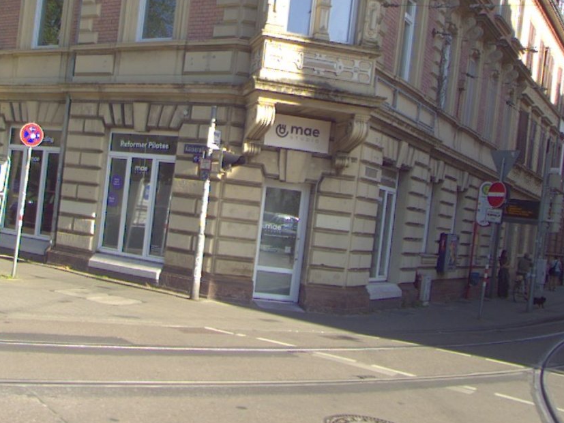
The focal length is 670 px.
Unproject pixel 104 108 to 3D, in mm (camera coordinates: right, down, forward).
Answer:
(-3808, -2112, 14121)

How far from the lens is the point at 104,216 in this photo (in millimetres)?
14299

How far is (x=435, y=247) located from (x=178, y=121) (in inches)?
350

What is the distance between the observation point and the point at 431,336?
12.3 metres

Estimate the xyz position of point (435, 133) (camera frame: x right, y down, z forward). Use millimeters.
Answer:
(3887, -1928, 17797)

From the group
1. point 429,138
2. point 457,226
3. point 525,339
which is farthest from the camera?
point 457,226

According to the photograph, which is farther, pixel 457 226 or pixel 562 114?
pixel 562 114

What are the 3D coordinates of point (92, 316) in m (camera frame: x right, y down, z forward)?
(-2.55, 1.36, 8.80)

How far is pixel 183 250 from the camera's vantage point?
13.1 meters

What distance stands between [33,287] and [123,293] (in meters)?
1.59

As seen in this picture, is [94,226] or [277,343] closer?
[277,343]

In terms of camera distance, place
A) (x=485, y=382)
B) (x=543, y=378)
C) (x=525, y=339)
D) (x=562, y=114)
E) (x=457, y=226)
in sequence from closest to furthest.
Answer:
(x=485, y=382) → (x=543, y=378) → (x=525, y=339) → (x=457, y=226) → (x=562, y=114)

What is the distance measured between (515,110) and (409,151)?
11.7 metres

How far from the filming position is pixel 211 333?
8.92 m

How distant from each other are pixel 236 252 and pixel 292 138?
2394mm

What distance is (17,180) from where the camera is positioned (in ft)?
52.4

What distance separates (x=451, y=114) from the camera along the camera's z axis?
18915 millimetres

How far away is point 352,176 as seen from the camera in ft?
44.4

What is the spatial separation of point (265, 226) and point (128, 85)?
397cm

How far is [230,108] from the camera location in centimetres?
1276

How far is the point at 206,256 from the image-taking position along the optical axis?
12840mm

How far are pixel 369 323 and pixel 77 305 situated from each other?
5.44 metres

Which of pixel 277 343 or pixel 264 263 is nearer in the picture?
pixel 277 343
